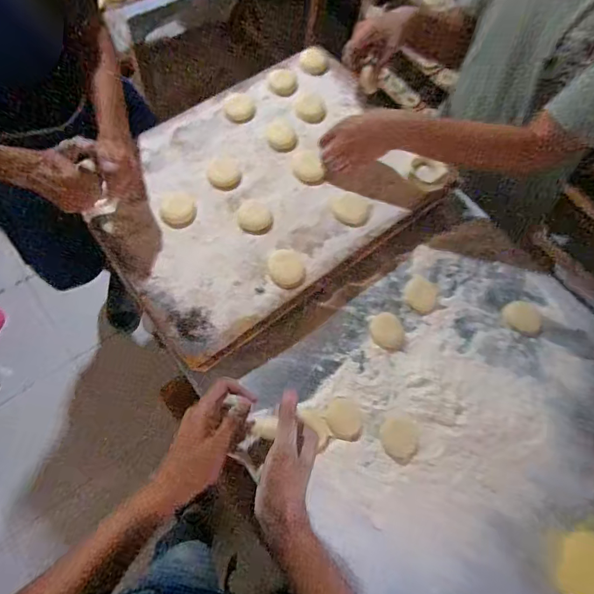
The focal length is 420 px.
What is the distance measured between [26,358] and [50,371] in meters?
0.104

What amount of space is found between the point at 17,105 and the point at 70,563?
2.614ft

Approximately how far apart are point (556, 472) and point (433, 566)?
24.3cm

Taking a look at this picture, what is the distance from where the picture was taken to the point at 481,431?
678 mm

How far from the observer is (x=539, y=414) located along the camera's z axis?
0.716 m

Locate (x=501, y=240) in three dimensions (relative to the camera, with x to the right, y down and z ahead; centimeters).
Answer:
(39.2, -11.1, 84.0)

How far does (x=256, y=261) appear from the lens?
71.0cm

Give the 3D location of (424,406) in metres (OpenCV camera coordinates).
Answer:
(0.200, 0.173, 0.692)

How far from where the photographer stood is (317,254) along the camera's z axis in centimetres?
72.1

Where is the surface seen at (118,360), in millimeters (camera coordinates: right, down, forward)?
(-674, 237, 1563)

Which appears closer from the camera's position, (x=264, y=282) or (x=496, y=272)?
(x=264, y=282)

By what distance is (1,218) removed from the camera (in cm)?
84.4

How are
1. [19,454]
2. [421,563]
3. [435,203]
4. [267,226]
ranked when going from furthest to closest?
[19,454] > [435,203] > [267,226] > [421,563]

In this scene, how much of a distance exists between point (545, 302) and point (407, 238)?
269 mm

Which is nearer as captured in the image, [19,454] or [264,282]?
[264,282]

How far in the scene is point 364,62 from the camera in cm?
78.0

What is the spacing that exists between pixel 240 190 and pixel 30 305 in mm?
1351

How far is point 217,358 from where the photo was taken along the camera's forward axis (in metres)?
0.661

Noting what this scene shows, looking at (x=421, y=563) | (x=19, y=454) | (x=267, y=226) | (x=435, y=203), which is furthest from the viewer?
(x=19, y=454)

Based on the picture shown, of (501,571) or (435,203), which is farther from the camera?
(435,203)

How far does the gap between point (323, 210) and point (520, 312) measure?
0.400 metres

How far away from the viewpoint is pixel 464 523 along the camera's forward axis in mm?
653

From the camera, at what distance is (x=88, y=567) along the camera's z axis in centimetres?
40.8
